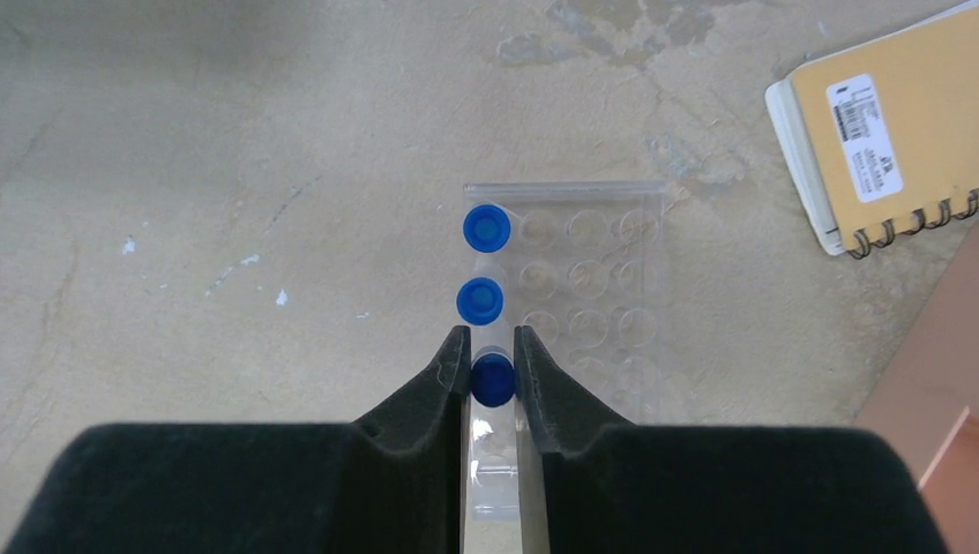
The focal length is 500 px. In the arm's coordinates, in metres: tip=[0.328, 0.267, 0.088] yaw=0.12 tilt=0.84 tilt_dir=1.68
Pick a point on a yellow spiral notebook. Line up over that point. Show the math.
Yellow spiral notebook: at (875, 106)
Spot straight below the gripper: (493, 336)
Error right in the picture ≈ 0.158 m
Error up in the picture ≈ 0.085 m
Picture right, in the arm's axes = (cos(yaw), sin(yaw)) = (cos(0.12), sin(0.12)) = (0.993, 0.120)
Picture up, in the arm's axes = (-sin(yaw), cos(yaw)) = (-0.120, 0.993)
Move = error right × picture right + error up × picture up = 0.158 × (0.993, 0.120) + 0.085 × (-0.120, 0.993) = (0.147, 0.103) m
Target = tip + move = (0.328, 0.267) + (0.147, 0.103) = (0.475, 0.370) m
Length of the move = √(0.147² + 0.103²) = 0.179 m
Lined up already (within 0.02 m)? 0.179 ≥ 0.02, so no
